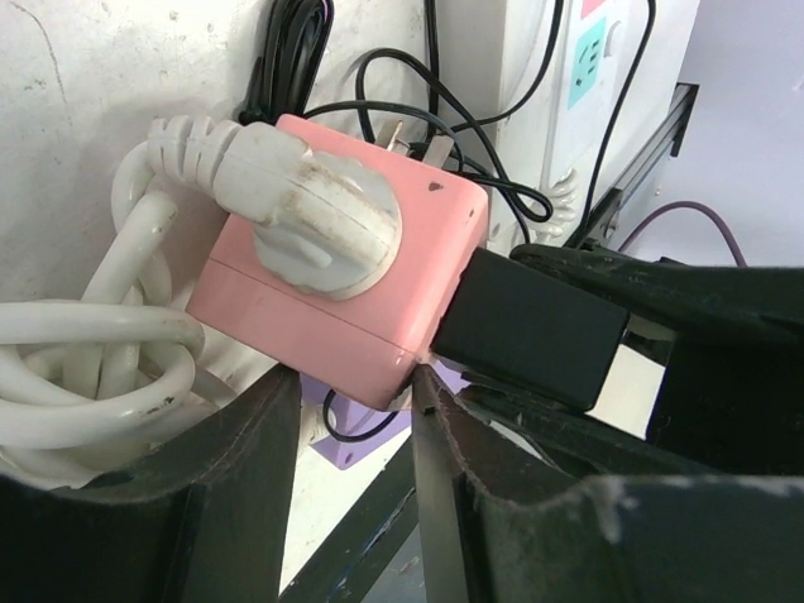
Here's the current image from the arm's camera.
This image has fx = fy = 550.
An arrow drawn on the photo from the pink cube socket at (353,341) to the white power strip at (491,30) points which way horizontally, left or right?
right
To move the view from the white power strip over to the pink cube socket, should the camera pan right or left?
left
